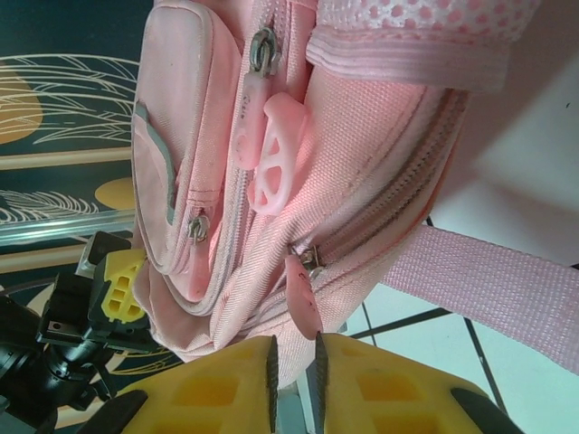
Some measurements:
Operator: I'd like to know the distance between point (517, 250) and point (315, 300).
A) 14.0 centimetres B) 30.6 centimetres C) 6.4 centimetres D) 3.0 centimetres
Robot: C) 6.4 centimetres
Operator: Report the point-to-point distance between point (475, 267) and point (301, 54).
A) 8.9 centimetres B) 15.0 centimetres
Robot: A) 8.9 centimetres
Operator: What's the range from the camera to point (231, 218)?
A) 29.2 centimetres B) 15.0 centimetres
Robot: B) 15.0 centimetres
Operator: How far back from the lens is point (517, 250)?
A) 10.9 centimetres B) 16.2 centimetres
Robot: A) 10.9 centimetres
